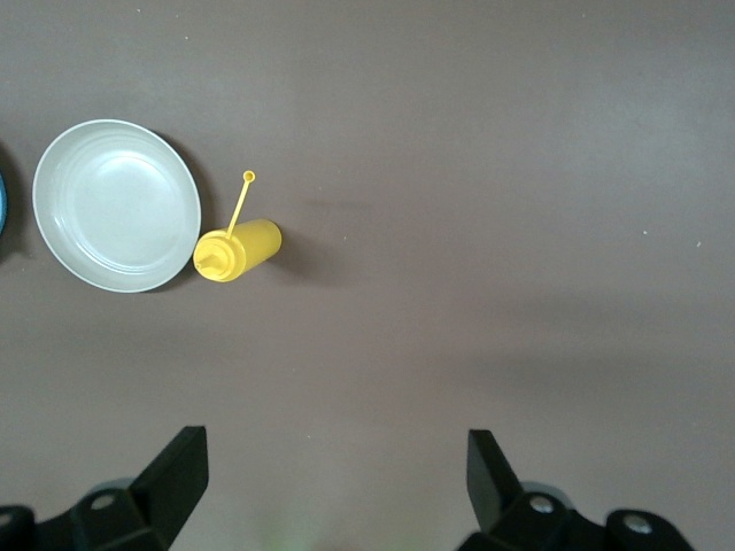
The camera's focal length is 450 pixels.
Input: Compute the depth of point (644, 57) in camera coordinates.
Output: Roughly 0.474 m from the viewpoint.
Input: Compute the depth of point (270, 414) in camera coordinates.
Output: Roughly 0.583 m from the viewpoint.
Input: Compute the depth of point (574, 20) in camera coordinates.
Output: Roughly 0.470 m from the viewpoint.
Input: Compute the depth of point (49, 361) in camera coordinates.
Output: Roughly 0.581 m from the viewpoint.
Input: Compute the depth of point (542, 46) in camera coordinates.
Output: Roughly 0.476 m from the viewpoint.
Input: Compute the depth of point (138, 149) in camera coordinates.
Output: Roughly 0.509 m from the viewpoint.
